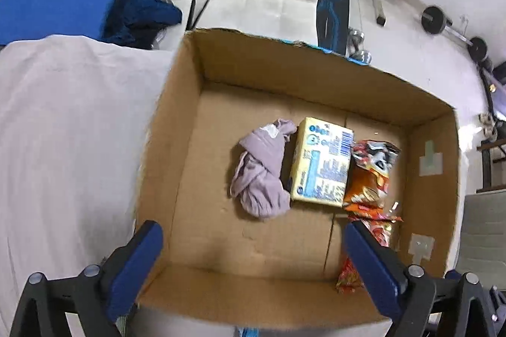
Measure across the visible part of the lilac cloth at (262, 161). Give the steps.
Real size ≈ 10.4 cm
Endpoints: (258, 217), (265, 125)
Size in the image = √((265 - 258)² + (217 - 125)²) = 92 px
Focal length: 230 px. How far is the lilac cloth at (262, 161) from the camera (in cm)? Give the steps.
Depth = focal length × real size / size in the image = 230 × 10.4 / 92 = 26.0 cm
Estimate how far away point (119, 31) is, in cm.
55.6
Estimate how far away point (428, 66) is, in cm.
125.4
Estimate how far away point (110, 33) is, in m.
0.555
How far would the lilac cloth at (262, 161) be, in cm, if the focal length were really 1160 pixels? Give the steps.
Depth = focal length × real size / size in the image = 1160 × 10.4 / 92 = 131.1 cm
